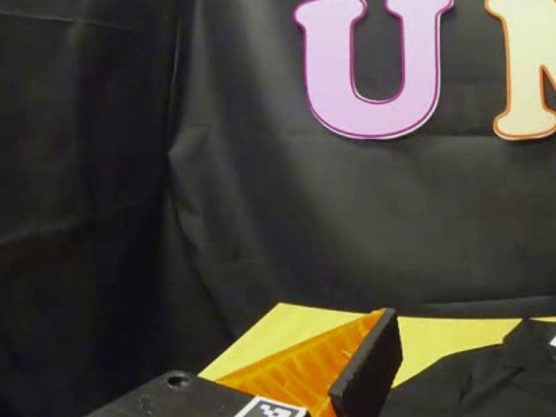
Q1. How much farther into the scene does point (251, 300) lie than point (522, 286)?
A1. Something like 0.368 m.

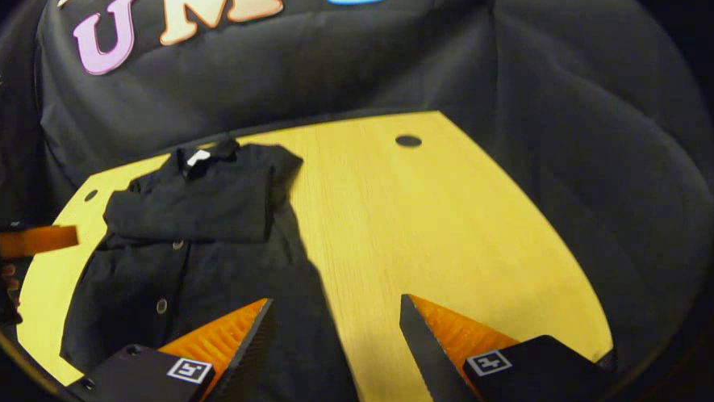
Q2. How much farther into the scene does point (427, 80) lie than point (551, 158)?
A2. Something like 0.102 m.

